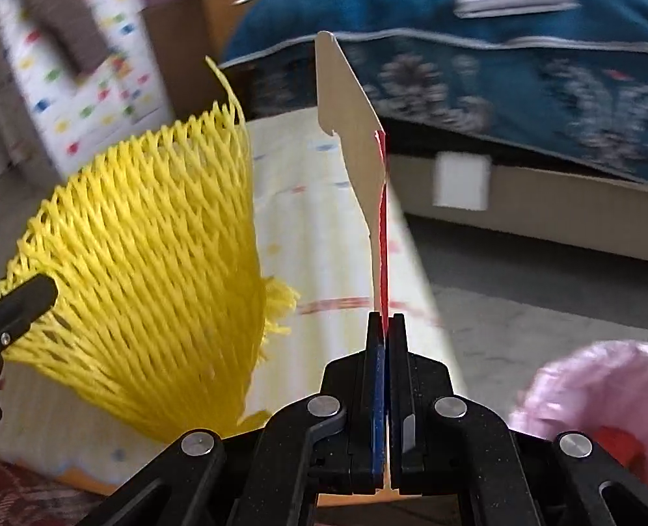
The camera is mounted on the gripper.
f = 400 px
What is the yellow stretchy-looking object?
It is a yellow foam mesh sleeve, like those used to protect fruit.
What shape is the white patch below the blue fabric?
The white patch is roughly rectangular.
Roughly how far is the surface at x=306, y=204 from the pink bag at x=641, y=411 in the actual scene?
452 millimetres
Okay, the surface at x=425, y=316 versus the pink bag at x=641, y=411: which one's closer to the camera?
the surface at x=425, y=316
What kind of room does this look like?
It looks like a bedroom, with what appears to be a bed covered in blue patterned fabric.
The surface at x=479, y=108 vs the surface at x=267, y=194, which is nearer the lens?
the surface at x=267, y=194
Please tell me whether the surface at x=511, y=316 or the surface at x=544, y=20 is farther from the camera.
the surface at x=511, y=316
